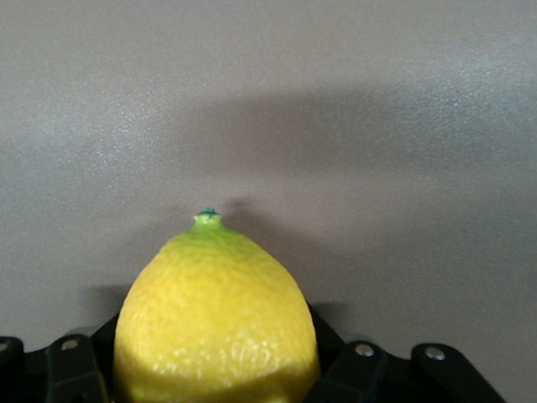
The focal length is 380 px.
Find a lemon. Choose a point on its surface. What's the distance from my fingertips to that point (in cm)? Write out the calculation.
Where the fingertips would meet: at (223, 316), depth ≈ 16.4 cm
Lemon: at (215, 327), depth ≈ 9.4 cm
Forward = object depth − fingertip depth = 9.4 − 16.4 = -7.0 cm
Right of the fingertips ≈ 0.2 cm
Down from the fingertips ≈ -2.4 cm
Total distance = √(forward² + right² + down²) = √((-7.0)² + 0.2² + (-2.4)²) = 7.4 cm
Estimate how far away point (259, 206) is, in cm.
14.3
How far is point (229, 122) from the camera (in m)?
0.14
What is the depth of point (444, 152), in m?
0.14
